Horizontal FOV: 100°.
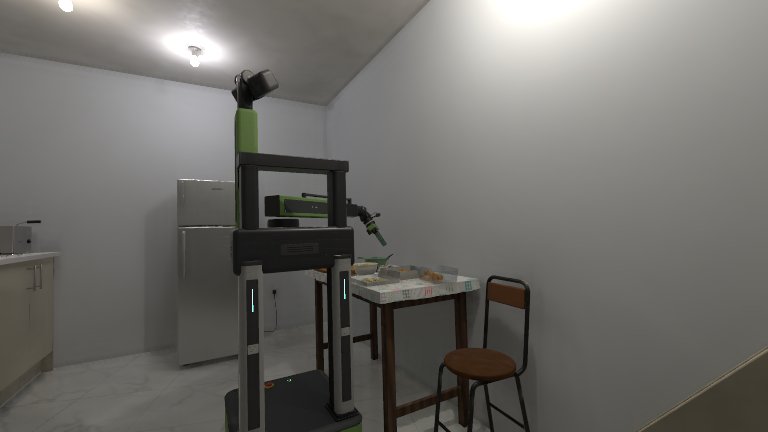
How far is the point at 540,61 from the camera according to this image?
1.38 metres

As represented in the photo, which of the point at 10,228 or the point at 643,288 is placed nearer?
the point at 643,288

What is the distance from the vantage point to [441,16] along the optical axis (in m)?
1.95

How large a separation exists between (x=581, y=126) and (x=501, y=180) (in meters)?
0.41

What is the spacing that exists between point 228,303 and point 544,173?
245.0 cm

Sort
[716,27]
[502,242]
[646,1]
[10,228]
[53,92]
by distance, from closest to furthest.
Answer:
[716,27] < [646,1] < [502,242] < [10,228] < [53,92]

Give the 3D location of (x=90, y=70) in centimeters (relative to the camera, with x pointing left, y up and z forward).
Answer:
(247.7, 122.8, 274.4)

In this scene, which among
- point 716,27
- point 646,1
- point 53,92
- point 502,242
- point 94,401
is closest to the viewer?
point 716,27

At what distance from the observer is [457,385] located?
1.69 metres

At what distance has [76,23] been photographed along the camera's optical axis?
217.6 centimetres

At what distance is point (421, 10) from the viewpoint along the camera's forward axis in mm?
2127

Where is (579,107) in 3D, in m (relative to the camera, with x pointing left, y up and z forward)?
(-0.746, 0.414, 1.241)

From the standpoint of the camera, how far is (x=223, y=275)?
8.525 feet

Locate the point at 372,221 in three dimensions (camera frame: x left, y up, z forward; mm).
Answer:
(73, -35, 2070)

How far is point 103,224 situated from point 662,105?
3.69 meters

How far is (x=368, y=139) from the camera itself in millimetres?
2812

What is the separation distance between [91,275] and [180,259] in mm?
918

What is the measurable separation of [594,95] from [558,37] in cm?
31.0

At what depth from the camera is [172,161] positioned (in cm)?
300.0

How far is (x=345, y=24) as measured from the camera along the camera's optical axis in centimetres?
226.5

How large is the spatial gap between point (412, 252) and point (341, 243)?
3.206ft

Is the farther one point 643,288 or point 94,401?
point 94,401

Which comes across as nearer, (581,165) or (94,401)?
(581,165)
